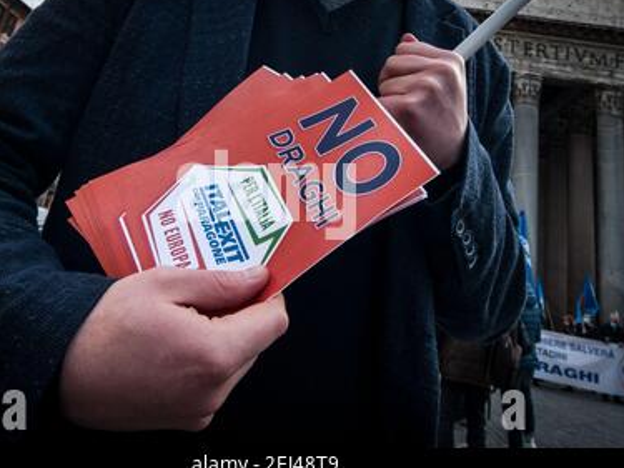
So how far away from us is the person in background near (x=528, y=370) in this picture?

Its depth is about 510.9 centimetres.

